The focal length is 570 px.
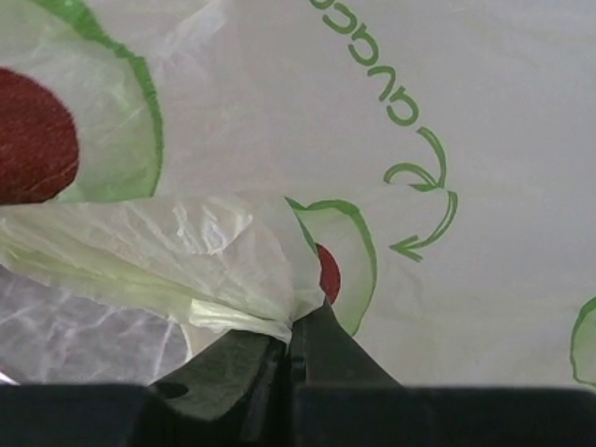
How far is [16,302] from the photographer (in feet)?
1.340

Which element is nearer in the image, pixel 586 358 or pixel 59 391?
pixel 59 391

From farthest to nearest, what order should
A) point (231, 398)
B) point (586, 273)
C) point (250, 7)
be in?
point (586, 273) → point (250, 7) → point (231, 398)

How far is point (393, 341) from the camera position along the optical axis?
0.239 meters

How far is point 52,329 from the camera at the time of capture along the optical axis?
406mm

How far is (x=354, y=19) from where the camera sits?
0.240 meters

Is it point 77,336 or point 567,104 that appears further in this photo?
point 77,336

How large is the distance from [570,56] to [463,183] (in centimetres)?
7.1

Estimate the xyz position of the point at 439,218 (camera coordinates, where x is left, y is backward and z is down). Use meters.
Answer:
(-0.062, -0.249, -0.002)

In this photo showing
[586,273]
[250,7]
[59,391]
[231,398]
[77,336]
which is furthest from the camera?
[77,336]

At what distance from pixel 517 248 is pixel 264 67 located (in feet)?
0.450

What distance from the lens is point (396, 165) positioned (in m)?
0.249

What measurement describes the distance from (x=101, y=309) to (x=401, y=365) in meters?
0.229

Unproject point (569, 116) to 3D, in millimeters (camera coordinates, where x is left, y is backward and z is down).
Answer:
(-120, -246, -48)

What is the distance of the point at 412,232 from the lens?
0.812 ft

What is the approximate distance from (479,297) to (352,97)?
105 mm

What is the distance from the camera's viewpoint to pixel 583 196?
25.3 centimetres

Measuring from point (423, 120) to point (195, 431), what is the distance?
223mm

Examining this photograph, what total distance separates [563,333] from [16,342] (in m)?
0.371

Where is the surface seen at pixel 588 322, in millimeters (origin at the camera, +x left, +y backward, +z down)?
(-130, -249, 44)

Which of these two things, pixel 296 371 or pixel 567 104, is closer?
pixel 296 371

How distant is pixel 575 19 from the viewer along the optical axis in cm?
23.6

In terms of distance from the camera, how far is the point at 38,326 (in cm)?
41.0
